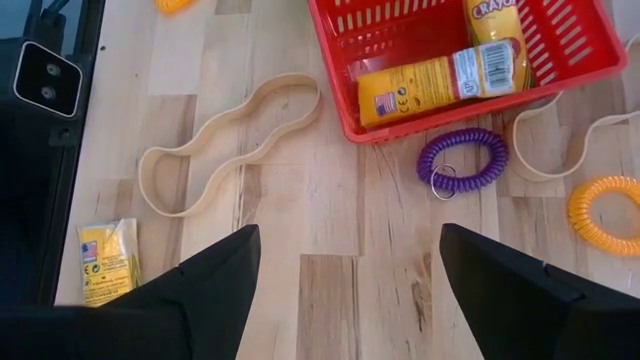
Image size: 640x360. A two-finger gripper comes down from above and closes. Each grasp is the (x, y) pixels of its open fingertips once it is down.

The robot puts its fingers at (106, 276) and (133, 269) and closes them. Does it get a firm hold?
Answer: No

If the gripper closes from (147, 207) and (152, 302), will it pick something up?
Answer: No

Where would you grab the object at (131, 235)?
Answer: [[113, 213], [119, 306]]

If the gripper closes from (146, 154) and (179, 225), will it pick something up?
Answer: No

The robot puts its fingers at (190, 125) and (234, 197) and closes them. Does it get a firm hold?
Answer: Yes

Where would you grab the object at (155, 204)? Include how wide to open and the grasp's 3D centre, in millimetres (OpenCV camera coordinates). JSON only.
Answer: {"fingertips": [[217, 108], [256, 176]], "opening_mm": 62, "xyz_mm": [-67, -28, 239]}

